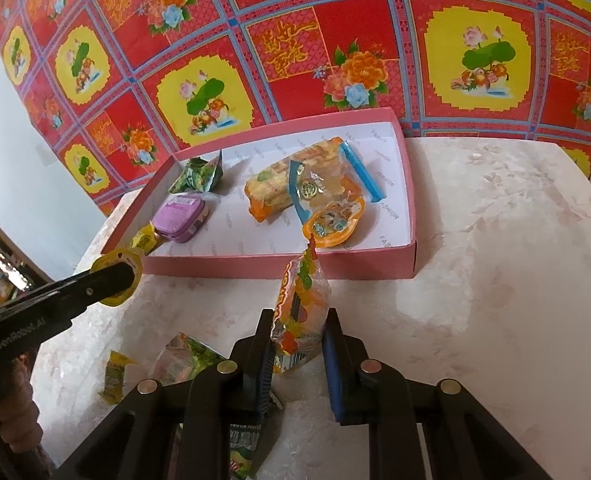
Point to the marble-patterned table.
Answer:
(514, 303)

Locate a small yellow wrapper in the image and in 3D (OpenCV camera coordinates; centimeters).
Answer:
(114, 376), at (-13.0, 9.6, 13.6)

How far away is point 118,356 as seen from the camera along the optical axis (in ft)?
0.498

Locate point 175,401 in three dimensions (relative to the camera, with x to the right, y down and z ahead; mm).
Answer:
(-37, 48, 62)

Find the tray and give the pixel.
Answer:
(279, 266)

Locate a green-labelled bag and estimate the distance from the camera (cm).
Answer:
(244, 445), 9.2 cm

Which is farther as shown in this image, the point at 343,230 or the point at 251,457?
the point at 343,230

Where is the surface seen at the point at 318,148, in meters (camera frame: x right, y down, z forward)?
(0.020, -0.081, 0.222)

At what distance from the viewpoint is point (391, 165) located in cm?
21.0

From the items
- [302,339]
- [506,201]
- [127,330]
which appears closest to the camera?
[302,339]

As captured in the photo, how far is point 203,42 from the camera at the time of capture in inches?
7.77

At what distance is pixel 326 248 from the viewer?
16.5 centimetres

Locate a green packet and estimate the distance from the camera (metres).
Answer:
(184, 359), 0.128 metres

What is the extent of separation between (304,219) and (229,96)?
0.173 meters

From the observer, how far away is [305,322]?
0.312ft

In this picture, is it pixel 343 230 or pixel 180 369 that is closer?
pixel 180 369

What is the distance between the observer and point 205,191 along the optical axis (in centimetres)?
24.3

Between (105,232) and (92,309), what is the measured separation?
0.476 ft

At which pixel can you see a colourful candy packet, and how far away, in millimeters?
(300, 299), 97 millimeters

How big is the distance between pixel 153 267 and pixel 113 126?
0.246m

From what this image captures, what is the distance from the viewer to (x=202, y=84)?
0.777 feet

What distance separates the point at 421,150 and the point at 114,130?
39.2cm

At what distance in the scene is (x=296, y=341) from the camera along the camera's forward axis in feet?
0.301
